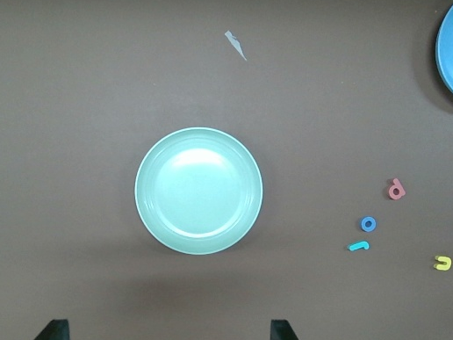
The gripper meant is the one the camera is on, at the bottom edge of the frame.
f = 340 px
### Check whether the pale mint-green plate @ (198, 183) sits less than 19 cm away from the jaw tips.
no

